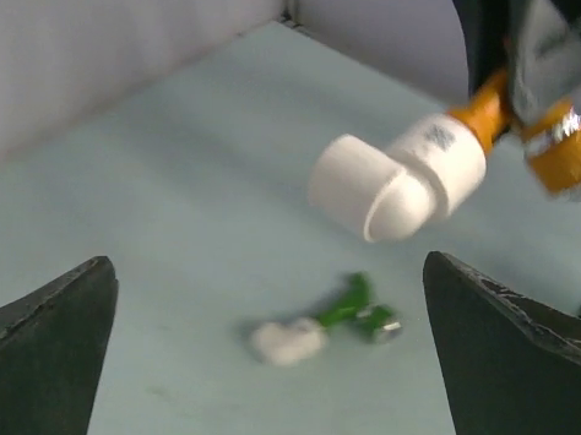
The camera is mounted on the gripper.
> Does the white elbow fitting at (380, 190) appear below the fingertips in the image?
No.
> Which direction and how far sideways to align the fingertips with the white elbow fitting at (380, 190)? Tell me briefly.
About 41 mm to the right.
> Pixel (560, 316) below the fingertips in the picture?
Yes.
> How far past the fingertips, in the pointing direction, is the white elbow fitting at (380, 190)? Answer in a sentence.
It's 44 mm.
